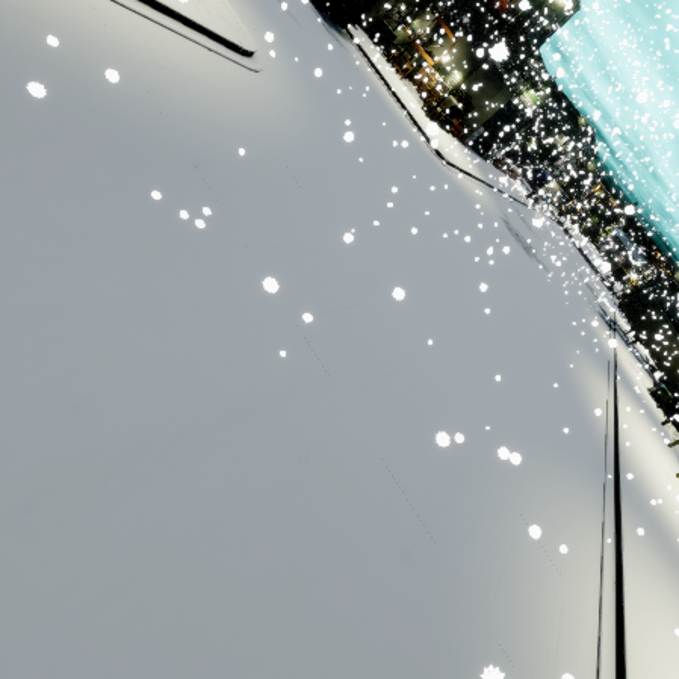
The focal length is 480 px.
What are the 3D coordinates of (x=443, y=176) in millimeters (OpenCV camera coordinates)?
(5469, -8488, 24449)

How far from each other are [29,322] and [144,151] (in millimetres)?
3706

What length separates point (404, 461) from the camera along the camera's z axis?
7420 millimetres

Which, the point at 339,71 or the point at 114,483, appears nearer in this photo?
the point at 114,483

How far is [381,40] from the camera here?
32.4 m

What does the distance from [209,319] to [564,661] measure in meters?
7.44

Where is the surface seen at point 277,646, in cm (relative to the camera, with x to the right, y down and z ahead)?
(-53, 270, 442)

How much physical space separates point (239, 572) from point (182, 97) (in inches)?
320

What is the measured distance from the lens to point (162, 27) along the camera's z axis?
1005 centimetres

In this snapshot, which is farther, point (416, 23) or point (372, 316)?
point (416, 23)

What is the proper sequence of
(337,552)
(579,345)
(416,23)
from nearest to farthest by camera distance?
(337,552), (579,345), (416,23)

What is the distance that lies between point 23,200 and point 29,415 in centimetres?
246

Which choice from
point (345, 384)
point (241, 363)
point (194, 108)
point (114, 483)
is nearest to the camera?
point (114, 483)

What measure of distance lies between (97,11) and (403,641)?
35.2 feet

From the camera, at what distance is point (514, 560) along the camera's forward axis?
8.11 meters

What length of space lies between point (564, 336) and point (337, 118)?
15469 millimetres

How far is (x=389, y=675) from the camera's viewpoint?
16.6 feet

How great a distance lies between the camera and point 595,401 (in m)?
20.0

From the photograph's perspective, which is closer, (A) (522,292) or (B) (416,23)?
(A) (522,292)

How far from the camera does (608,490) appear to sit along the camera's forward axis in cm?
1390

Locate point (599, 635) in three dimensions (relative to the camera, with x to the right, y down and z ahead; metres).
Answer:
(4.75, 5.37, 8.65)

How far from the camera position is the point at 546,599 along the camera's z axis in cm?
812

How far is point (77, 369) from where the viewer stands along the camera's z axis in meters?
4.57
